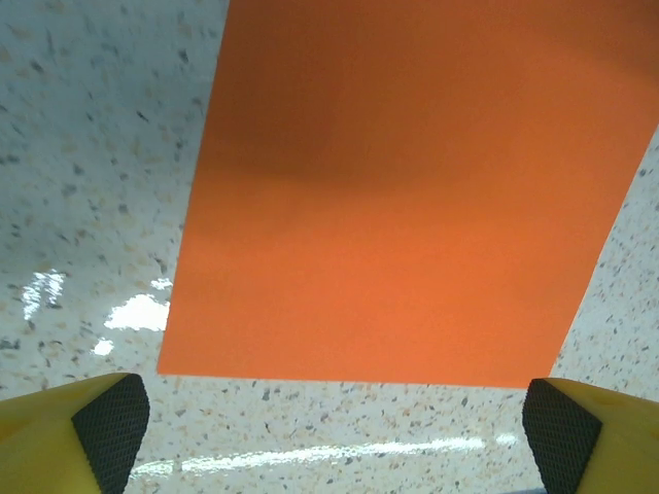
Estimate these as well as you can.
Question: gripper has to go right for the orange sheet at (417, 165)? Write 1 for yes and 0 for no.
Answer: 1

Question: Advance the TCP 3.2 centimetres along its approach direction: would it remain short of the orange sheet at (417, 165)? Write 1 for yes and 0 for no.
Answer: 1

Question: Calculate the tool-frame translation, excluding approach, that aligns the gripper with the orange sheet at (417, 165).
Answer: 3.0 centimetres to the right and 3.2 centimetres up

